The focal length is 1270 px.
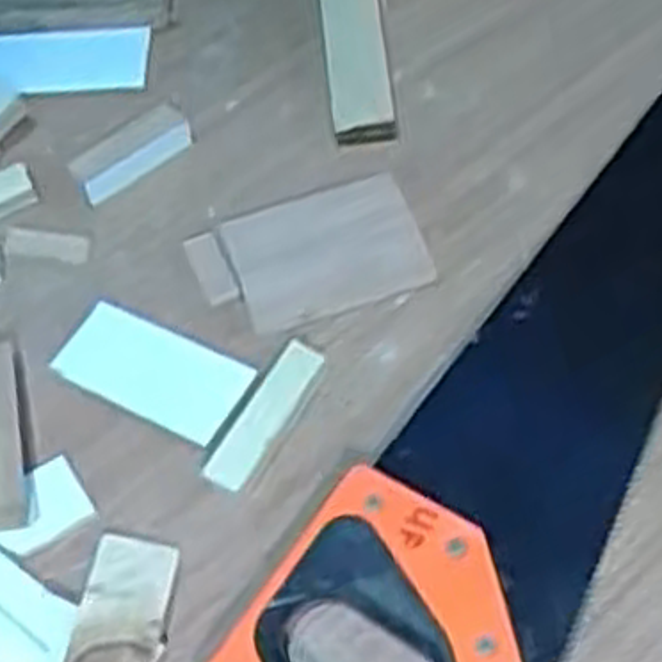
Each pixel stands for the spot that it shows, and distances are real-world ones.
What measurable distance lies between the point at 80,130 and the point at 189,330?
0.139 metres

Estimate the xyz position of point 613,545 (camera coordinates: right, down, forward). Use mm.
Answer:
(116, 88, 515)

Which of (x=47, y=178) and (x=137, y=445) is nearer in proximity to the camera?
(x=137, y=445)

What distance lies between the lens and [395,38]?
674 mm

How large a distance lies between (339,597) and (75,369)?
17.3 centimetres

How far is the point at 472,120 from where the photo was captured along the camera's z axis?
64.8 cm

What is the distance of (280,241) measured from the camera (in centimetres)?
61.3

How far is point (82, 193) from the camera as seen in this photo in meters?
0.635

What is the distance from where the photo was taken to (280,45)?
27.41 inches

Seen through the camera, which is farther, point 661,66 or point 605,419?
point 661,66

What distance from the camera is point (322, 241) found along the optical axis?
0.608m

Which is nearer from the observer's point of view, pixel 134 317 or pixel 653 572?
pixel 653 572

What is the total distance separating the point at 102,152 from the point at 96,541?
212mm

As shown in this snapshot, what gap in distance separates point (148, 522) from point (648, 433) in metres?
0.217

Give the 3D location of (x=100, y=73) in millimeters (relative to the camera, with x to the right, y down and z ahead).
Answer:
(-122, -135, 682)

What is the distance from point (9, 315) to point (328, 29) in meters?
0.228

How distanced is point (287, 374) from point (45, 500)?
0.119 meters

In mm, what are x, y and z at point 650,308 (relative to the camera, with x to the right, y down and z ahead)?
(144, -10, 573)

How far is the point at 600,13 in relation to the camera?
0.688 meters

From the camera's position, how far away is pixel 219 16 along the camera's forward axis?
713mm

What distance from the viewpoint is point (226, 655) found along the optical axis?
0.495m

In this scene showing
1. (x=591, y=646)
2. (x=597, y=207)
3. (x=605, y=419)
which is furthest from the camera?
(x=597, y=207)

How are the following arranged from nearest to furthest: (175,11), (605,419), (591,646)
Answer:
(591,646)
(605,419)
(175,11)
